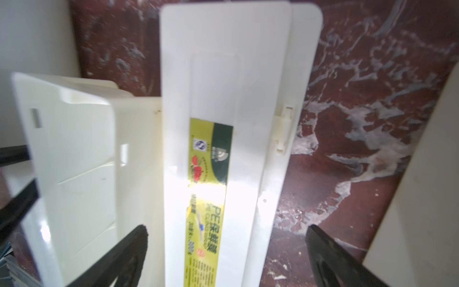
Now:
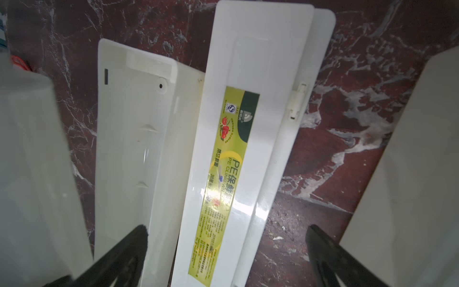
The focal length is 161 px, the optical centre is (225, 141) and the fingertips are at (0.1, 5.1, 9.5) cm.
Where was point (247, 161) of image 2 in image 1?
[229, 206]
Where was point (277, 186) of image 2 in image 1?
[271, 225]
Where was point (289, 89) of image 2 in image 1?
[271, 116]
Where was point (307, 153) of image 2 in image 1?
[304, 183]
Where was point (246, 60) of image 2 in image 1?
[211, 83]
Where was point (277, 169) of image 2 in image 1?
[269, 208]
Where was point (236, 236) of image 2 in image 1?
out of view
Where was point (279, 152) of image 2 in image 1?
[268, 189]
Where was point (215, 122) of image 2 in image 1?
[183, 163]
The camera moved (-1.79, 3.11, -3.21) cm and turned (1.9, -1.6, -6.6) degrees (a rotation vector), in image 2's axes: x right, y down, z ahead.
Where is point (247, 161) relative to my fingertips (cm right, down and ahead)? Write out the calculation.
Same point in image 1: (229, 206)
Lens distortion: small
Corrected for the turn = (229, 206) rotated by (-1.9, 1.6, 6.6) degrees = (226, 213)
Shift in y = 213 − 161 = 52 px
Pixels from centre = 213 − 141 = 72 px
Depth = (focal length × move down − pixels from centre × move ahead) ÷ shift = (161 × 3.11 − 72 × (-3.21)) ÷ 52 = (500.71 − (-231.12)) ÷ 52 = 731.83 ÷ 52 = 14.1 cm
Right of the camera = (x − centre x) × depth ÷ focal length = (247 − 225) × 14.1 ÷ 161 = 1.9 cm
Down from the camera = (y − centre y) × depth ÷ focal length = (161 − 141) × 14.1 ÷ 161 = 1.8 cm
From the fingertips = (right, down, depth) − fingertips = (1.9, 1.8, 14.1) − (0.1, 5.1, 9.5) = (1.8, -3.3, 4.6) cm
Would closing now pinch that exact spot? no
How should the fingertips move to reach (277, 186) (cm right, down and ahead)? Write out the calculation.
Same point in image 1: (271, 225)
Lens distortion: small
Corrected for the turn = (271, 225) rotated by (-1.9, 1.6, 6.6) degrees = (266, 238)
Shift in y = 238 − 186 = 52 px
Pixels from centre = 238 − 141 = 97 px
Depth = (focal length × move down − pixels from centre × move ahead) ÷ shift = (161 × 3.11 − 97 × (-3.21)) ÷ 52 = (500.71 − (-311.37)) ÷ 52 = 812.08 ÷ 52 = 15.6 cm
Right of the camera ≈ 5.0 cm
Down from the camera ≈ 4.1 cm
From the fingertips = (right, down, depth) − fingertips = (5.0, 4.1, 15.6) − (0.1, 5.1, 9.5) = (4.9, -1.0, 6.1) cm
Would closing now pinch that exact spot? no
